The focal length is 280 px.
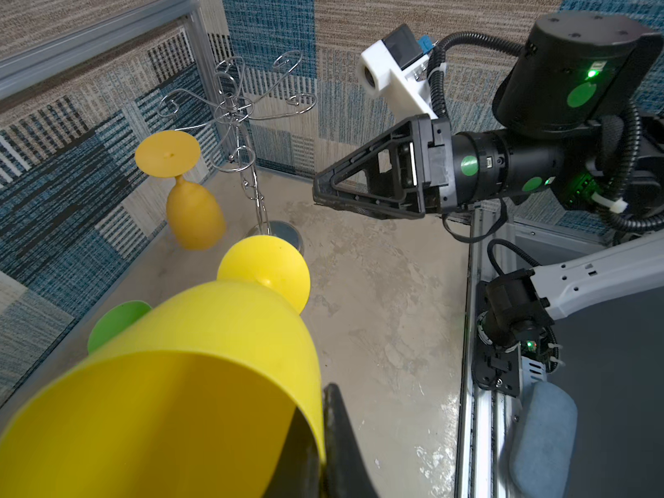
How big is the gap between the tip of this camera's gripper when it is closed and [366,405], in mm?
430

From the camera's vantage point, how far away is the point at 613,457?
440mm

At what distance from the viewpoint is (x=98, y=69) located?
0.478 m

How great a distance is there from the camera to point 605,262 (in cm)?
38.8

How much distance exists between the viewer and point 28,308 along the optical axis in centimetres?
47.4

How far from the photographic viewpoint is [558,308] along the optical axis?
1.319 feet

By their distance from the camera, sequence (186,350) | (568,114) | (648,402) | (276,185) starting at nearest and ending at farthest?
(186,350), (568,114), (648,402), (276,185)

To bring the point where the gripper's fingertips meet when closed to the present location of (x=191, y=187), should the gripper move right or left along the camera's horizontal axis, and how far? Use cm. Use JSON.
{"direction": "left", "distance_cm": 20.0}

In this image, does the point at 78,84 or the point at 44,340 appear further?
the point at 44,340

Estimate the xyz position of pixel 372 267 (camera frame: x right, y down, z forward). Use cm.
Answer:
(8.8, 3.8, 63.2)

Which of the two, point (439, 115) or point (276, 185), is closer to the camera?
point (439, 115)

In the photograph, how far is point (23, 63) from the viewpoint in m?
0.345

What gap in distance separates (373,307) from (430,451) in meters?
0.235

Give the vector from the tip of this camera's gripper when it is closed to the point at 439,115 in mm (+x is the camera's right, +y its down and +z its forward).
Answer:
(86, -146, 120)

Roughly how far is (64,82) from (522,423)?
2.922 ft

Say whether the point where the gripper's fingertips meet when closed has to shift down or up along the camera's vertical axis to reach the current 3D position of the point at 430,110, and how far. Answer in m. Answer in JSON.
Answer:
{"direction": "up", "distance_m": 0.153}

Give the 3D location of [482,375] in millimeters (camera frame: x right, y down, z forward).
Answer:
(260, 204, 497)

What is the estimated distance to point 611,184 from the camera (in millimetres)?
219

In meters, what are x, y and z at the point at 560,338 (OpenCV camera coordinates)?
(0.429, 0.157, 0.544)

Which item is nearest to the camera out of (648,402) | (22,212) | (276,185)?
(22,212)

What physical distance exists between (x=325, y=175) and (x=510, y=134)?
15.9 centimetres

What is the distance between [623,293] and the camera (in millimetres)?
378

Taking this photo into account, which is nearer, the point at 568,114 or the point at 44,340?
the point at 568,114

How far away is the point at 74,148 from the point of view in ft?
1.576

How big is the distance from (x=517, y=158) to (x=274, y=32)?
582 mm

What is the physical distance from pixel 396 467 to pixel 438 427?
0.089m

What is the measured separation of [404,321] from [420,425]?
0.542 ft
